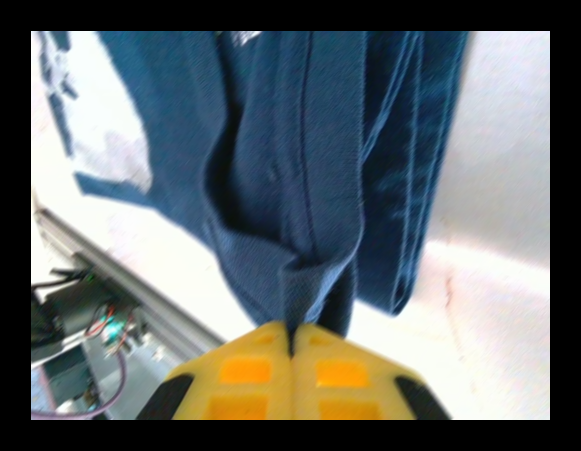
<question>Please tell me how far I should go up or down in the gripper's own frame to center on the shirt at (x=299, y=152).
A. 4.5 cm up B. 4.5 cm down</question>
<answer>A. 4.5 cm up</answer>
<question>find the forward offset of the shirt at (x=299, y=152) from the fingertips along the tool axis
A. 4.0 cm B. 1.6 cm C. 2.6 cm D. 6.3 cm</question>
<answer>A. 4.0 cm</answer>
